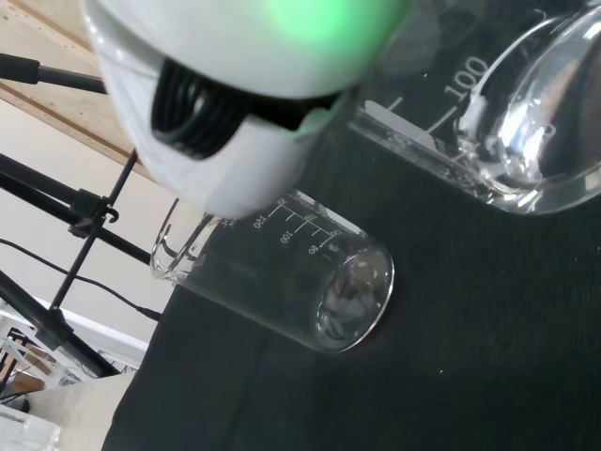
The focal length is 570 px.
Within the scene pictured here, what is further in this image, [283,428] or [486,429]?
[283,428]

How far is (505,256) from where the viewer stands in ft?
0.716

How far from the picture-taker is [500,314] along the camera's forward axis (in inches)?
8.12

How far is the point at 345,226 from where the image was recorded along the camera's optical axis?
0.280 meters

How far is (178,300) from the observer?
53.5 centimetres

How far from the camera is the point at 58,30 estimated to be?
4.925 ft

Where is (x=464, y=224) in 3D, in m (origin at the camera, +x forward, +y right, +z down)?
(0.247, 0.069, -0.001)

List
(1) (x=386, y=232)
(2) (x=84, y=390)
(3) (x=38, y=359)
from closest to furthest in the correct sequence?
1. (1) (x=386, y=232)
2. (2) (x=84, y=390)
3. (3) (x=38, y=359)

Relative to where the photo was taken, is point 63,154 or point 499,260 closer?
point 499,260

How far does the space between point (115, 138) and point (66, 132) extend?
16.9 centimetres

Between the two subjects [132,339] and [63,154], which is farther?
[132,339]

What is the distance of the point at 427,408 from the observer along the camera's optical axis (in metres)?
0.213

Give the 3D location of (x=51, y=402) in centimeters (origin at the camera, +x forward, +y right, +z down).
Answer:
(79.6, -34.6, 24.2)

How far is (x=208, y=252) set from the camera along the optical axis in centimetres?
24.3

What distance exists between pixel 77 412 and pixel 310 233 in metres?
0.502

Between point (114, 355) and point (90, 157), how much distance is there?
754 millimetres

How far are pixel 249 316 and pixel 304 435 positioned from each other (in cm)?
6.2

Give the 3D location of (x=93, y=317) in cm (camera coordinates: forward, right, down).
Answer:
(214.8, -77.8, 33.6)

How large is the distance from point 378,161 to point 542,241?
5.74 inches

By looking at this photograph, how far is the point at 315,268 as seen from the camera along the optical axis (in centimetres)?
27.7

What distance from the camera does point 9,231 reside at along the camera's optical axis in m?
1.909

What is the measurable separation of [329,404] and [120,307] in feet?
6.663

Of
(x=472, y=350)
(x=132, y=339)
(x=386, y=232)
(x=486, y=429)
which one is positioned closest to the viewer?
(x=486, y=429)
